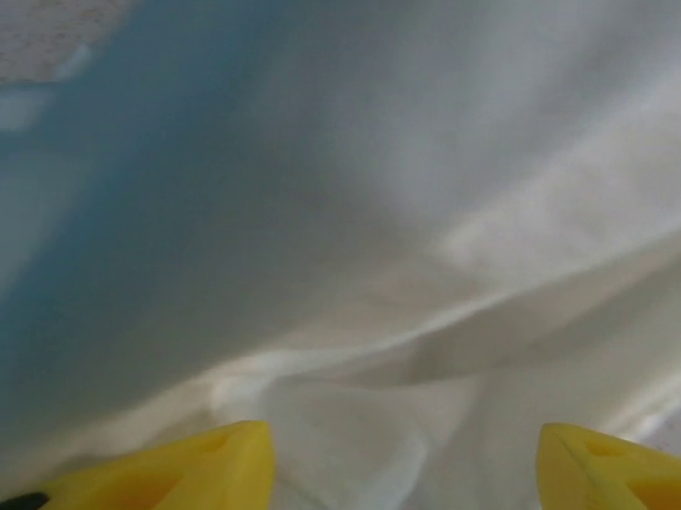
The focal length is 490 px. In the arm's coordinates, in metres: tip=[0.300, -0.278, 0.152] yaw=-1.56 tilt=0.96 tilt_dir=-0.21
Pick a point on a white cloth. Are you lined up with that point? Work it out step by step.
White cloth: pixel (438, 410)
Spot straight below the gripper: (320, 476)
Offset right in the picture ≈ 0.051 m
Offset up in the picture ≈ 0.029 m
Picture right, in the arm's axes = (cos(yaw), sin(yaw)) = (cos(-1.56), sin(-1.56)) = (0.011, -1.000)
Picture up, in the arm's axes = (-sin(yaw), cos(yaw)) = (1.000, 0.011)
Move = offset right × picture right + offset up × picture up = 0.051 × (0.011, -1.000) + 0.029 × (1.000, 0.011) = (0.030, -0.051) m
New position = tip + move = (0.300, -0.278) + (0.030, -0.051) = (0.330, -0.329) m
Length of the move = √(0.030² + (-0.051)²) = 0.059 m
Lined up (within 0.02 m)? 0.059 ≥ 0.02, so no
